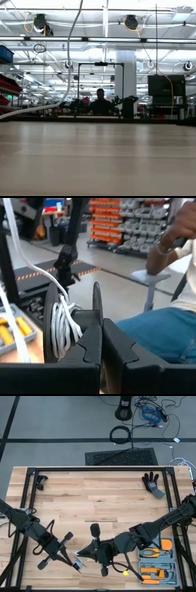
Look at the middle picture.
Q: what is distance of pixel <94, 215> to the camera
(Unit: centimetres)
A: ~384.8 centimetres
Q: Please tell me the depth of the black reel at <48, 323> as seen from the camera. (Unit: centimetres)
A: ~12.1 centimetres
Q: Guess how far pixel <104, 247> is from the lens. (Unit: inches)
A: ~156.1 inches
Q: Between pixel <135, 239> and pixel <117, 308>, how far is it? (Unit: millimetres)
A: ~1995 millimetres
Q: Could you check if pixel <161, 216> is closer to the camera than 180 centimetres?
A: no
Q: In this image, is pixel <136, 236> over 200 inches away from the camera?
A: no
